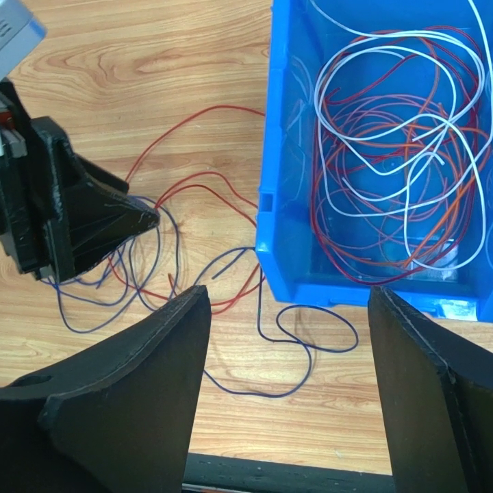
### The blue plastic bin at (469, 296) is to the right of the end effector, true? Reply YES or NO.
YES.

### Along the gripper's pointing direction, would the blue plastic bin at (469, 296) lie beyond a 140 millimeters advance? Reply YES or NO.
NO.

